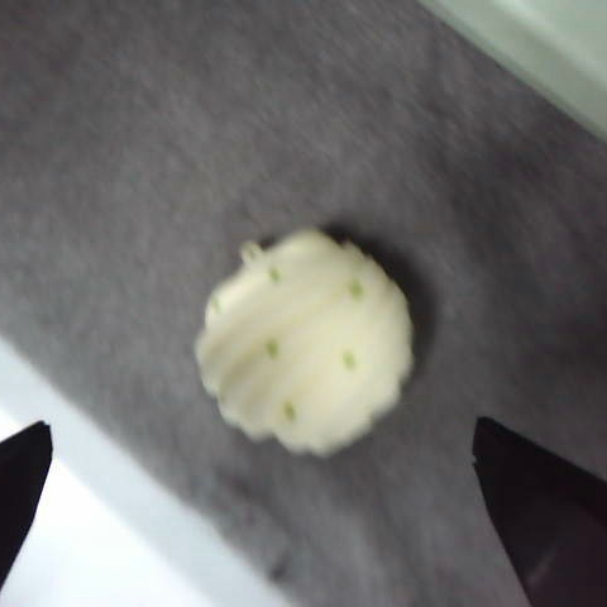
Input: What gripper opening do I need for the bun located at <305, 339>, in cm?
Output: 5.6cm.
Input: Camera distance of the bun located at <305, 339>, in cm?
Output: 14.4cm.
